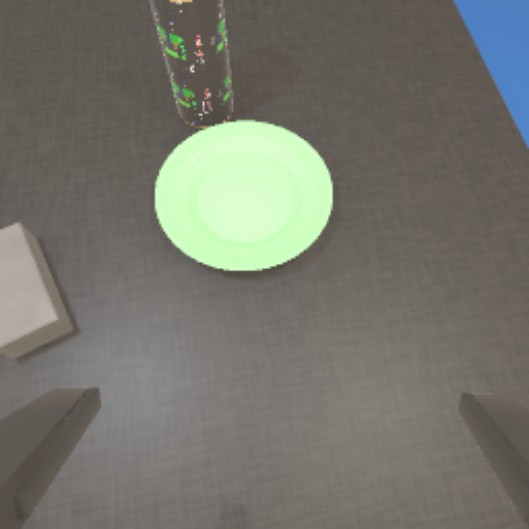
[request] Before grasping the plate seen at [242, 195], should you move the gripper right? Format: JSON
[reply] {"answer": false}
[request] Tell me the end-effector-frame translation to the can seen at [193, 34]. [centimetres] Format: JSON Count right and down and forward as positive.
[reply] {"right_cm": -6.7, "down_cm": -12.8, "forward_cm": 26.9}
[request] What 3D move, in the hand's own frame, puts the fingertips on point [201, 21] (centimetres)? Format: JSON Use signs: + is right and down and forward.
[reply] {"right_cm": -6.0, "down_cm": -13.5, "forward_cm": 26.5}
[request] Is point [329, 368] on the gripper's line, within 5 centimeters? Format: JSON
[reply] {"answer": false}
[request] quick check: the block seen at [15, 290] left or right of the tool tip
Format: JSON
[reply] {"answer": "left"}
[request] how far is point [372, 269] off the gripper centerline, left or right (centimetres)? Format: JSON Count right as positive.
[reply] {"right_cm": 7.3}
